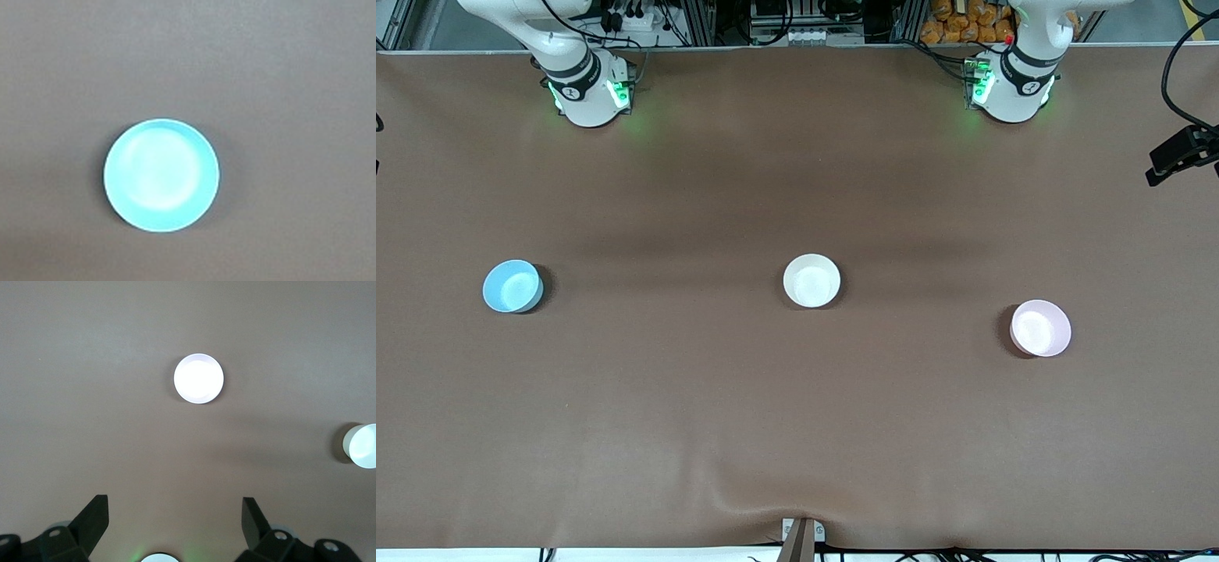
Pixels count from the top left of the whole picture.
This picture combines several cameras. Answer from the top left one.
[request] Does the blue bowl near (160, 176) have a width larger than 5 cm?
a: Yes
b: No
[reply] a
